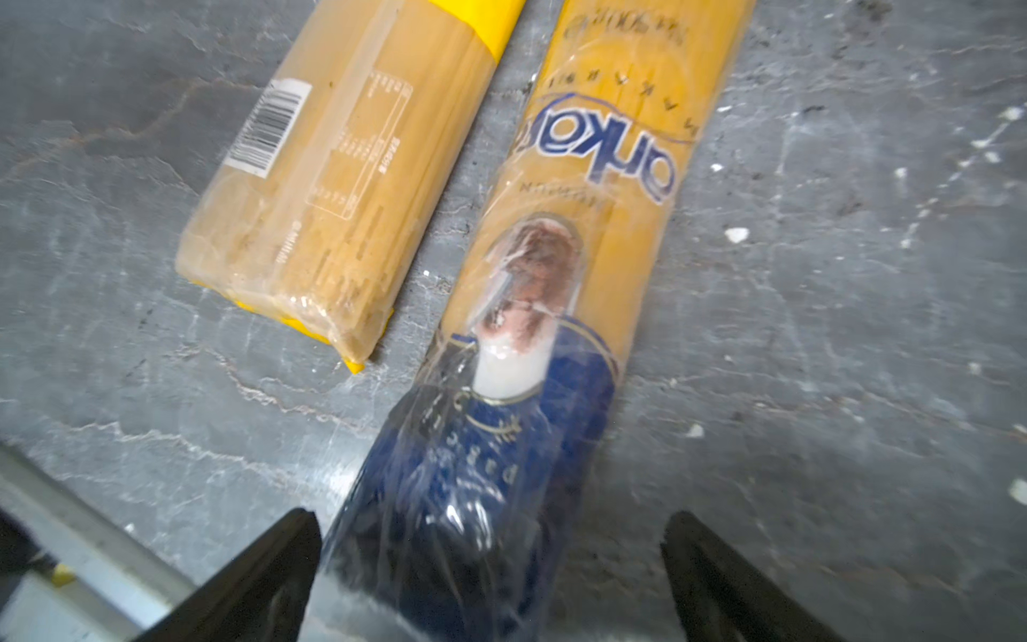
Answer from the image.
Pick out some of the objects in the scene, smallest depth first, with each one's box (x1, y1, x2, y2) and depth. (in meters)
- yellow spaghetti package: [323, 0, 754, 642], 0.094 m
- yellow spaghetti package: [177, 0, 524, 370], 0.127 m

